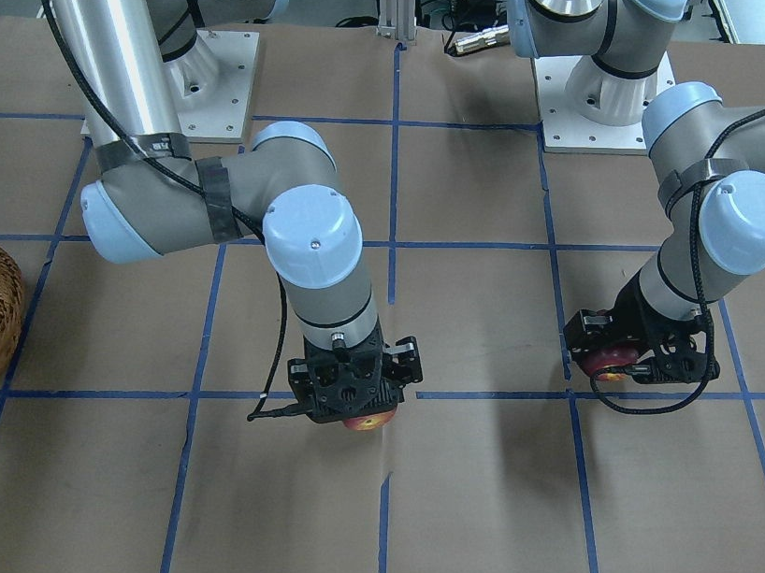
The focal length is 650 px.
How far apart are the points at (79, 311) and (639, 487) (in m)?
0.780
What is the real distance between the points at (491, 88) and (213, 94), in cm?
46.9
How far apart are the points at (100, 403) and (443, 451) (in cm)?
44.2
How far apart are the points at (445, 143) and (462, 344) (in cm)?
37.0
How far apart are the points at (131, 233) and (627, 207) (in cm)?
73.5
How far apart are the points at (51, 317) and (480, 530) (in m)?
0.640
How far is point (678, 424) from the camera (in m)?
0.856
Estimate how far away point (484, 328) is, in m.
0.909
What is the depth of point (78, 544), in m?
0.746
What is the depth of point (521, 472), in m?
0.810
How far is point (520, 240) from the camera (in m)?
0.987
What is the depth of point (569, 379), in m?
0.874
